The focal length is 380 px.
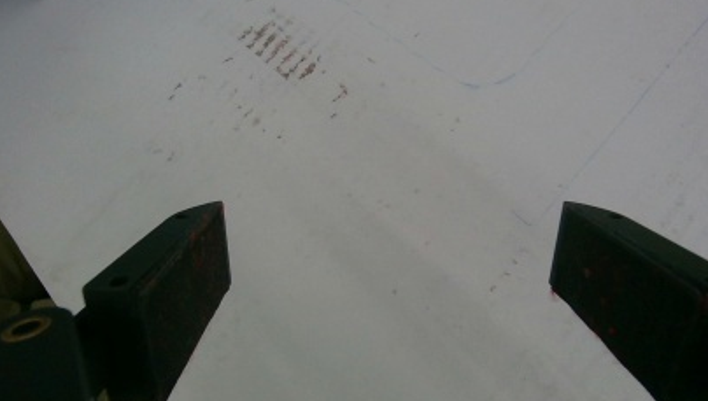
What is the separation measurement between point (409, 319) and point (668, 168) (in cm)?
19.9

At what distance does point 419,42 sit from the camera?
30.9 centimetres

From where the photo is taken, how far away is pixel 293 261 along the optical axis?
0.876ft

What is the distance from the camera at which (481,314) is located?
0.240m

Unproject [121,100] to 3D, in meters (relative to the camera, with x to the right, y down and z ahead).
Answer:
(-0.205, -0.088, 0.334)

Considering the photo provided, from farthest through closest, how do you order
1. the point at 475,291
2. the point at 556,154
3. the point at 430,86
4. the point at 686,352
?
the point at 430,86 → the point at 556,154 → the point at 475,291 → the point at 686,352

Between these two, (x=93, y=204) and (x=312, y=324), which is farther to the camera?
(x=93, y=204)

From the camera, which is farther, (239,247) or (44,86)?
(44,86)

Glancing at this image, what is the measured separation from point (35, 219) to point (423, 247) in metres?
0.310

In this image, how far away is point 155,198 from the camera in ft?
0.978

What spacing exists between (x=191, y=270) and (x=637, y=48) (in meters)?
0.343

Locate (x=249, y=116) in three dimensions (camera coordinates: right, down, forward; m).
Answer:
(-0.085, -0.069, 0.310)

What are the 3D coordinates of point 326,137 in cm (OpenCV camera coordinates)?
(-2.1, -4.9, 29.4)

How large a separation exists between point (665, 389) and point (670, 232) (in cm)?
22.3

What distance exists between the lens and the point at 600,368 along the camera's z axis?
0.222m

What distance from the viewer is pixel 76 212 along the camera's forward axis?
0.304m

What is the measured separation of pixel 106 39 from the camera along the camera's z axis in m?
0.360

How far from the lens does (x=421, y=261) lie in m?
0.255

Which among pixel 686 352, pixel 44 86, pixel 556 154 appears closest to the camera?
pixel 686 352

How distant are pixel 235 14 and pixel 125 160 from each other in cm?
16.3

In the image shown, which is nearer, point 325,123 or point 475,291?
point 475,291

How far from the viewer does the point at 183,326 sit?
0.075 m

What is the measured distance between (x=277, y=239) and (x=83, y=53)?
277 mm
